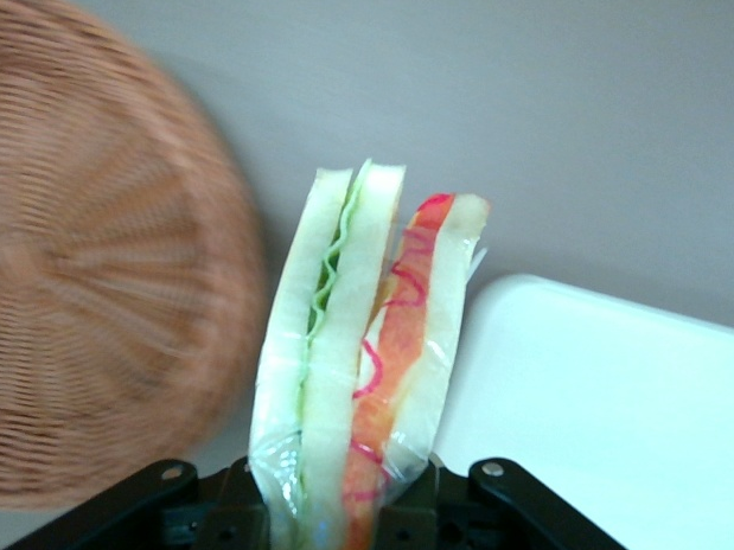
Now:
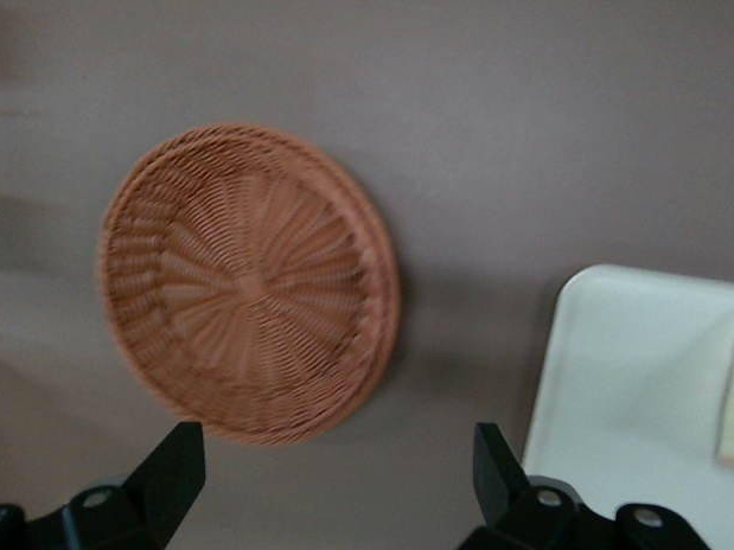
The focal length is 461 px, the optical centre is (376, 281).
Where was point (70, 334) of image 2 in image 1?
out of view
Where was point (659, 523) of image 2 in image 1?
on the gripper
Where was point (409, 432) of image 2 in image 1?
hidden
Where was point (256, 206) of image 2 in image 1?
[32, 132]
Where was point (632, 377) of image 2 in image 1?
[543, 411]
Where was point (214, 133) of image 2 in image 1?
out of view
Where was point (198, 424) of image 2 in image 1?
on the gripper
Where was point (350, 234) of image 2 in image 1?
[187, 195]
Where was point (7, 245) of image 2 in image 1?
out of view
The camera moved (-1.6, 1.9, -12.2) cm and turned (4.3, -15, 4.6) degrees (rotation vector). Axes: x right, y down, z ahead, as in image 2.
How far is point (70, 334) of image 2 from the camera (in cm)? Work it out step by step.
In image 1: out of view, so can't triangulate
Depth ≈ 52.3 cm
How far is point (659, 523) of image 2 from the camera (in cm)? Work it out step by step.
In image 1: it moves with the camera, so can't triangulate
Depth ≈ 9.2 cm
